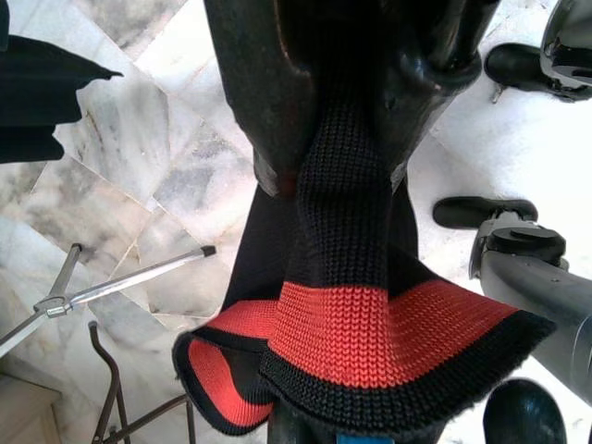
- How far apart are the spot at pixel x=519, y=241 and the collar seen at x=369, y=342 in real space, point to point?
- 15.3 inches
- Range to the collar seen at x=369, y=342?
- 2.3 inches
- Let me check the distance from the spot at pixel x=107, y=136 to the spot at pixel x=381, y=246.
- 38.6 inches
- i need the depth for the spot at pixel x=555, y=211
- 27.7 inches
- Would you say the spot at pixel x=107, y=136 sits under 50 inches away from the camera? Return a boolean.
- true
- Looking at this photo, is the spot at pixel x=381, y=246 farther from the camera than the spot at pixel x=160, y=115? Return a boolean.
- false
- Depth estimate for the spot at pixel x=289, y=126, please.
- 2.4 inches
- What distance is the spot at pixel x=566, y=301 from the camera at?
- 10.6 inches
